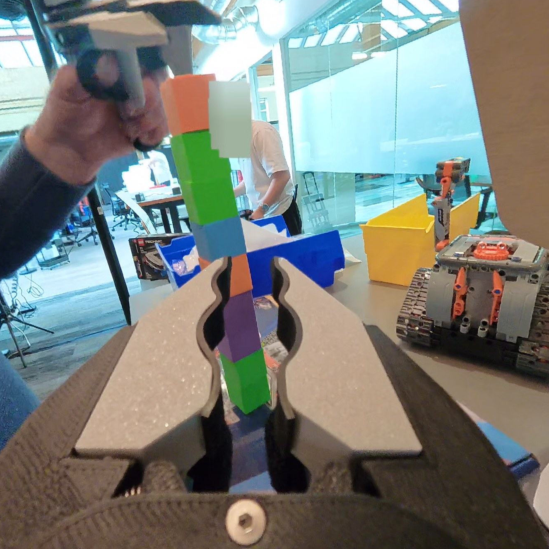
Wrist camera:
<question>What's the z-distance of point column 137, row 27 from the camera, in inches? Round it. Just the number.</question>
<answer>9</answer>
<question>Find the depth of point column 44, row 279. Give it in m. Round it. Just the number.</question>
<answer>4.47</answer>
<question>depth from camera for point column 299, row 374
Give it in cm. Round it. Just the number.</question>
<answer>8</answer>
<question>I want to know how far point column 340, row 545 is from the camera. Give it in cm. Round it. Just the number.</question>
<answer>5</answer>
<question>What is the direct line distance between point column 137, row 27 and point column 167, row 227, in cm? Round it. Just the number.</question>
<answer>369</answer>
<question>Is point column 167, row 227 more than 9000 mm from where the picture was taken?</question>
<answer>No</answer>
